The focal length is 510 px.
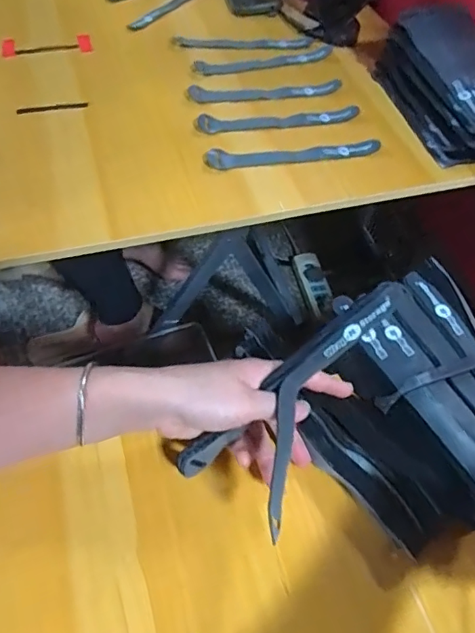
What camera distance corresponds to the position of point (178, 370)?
0.348 meters

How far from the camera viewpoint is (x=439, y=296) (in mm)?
474

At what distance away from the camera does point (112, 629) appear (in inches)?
13.52

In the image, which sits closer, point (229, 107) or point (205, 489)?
point (205, 489)

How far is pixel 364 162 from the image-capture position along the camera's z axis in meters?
0.608

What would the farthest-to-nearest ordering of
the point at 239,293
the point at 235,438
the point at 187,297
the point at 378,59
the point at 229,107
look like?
the point at 239,293 > the point at 187,297 > the point at 378,59 > the point at 229,107 > the point at 235,438

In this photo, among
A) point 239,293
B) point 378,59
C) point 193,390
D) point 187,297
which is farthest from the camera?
point 239,293

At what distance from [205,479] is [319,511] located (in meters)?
0.088

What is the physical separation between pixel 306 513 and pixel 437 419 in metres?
0.122

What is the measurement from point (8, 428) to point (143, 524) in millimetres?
124

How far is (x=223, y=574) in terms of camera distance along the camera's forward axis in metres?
0.365

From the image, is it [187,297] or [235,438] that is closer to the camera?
[235,438]

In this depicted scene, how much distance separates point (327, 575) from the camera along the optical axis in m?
0.369

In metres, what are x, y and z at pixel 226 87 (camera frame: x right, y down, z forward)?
(-0.015, -0.311, 0.665)

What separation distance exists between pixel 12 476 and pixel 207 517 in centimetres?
15.1

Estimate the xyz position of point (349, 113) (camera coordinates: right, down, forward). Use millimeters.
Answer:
(142, -261, 645)

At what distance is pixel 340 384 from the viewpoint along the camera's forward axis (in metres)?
0.394

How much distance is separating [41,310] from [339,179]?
77.6cm

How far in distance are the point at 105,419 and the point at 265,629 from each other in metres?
0.172

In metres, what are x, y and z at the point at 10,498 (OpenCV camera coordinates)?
(-0.169, 0.135, 0.372)

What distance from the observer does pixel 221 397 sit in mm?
343

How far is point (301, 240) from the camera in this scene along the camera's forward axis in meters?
1.295

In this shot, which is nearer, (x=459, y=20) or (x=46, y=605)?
(x=46, y=605)
